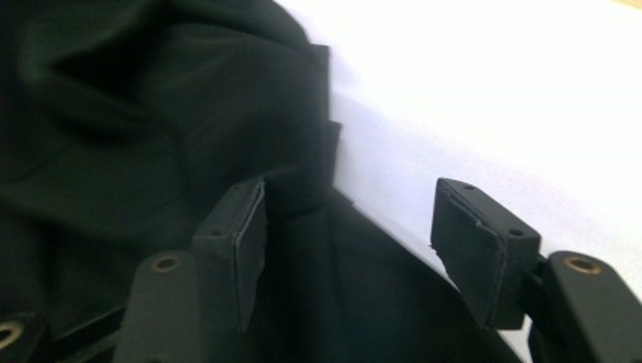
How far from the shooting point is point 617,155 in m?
0.15

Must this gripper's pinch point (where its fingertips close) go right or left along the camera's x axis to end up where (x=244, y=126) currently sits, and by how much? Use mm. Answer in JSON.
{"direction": "left", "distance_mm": 46}

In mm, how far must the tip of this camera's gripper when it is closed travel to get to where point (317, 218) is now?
25

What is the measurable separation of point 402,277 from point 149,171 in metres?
0.13

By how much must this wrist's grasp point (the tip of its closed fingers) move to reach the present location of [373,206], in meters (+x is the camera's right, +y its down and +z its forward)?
(0.012, 0.004, 0.021)

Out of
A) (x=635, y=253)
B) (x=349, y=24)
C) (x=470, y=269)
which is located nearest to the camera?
(x=470, y=269)

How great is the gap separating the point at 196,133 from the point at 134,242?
0.195ft

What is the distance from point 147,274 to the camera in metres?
0.06

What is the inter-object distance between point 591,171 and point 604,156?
13 mm

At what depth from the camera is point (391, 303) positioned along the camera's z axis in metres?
0.10

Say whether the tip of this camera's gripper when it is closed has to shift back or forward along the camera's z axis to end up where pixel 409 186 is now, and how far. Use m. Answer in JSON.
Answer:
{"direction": "forward", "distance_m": 0.034}

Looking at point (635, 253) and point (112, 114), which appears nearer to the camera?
point (635, 253)

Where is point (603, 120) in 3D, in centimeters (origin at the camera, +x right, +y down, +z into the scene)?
(14.1, -3.0, 16.3)

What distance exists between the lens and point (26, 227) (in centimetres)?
14.4

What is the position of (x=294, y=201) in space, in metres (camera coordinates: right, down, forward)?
(-0.011, 0.009, 0.135)

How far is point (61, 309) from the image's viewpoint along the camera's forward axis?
0.12 meters

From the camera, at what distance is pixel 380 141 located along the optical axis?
161mm

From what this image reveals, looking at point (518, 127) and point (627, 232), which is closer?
point (627, 232)

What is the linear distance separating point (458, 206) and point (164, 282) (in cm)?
7.1

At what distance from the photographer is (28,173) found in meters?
0.17

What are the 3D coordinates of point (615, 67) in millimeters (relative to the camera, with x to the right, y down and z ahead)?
(166, -64, 184)

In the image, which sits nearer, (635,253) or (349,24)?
(635,253)

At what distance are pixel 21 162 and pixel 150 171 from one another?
7.1 cm

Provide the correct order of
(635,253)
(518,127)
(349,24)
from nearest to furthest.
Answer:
1. (635,253)
2. (518,127)
3. (349,24)

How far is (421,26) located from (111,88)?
0.638 ft

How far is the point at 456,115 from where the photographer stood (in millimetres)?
168

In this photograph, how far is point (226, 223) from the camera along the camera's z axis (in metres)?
0.07
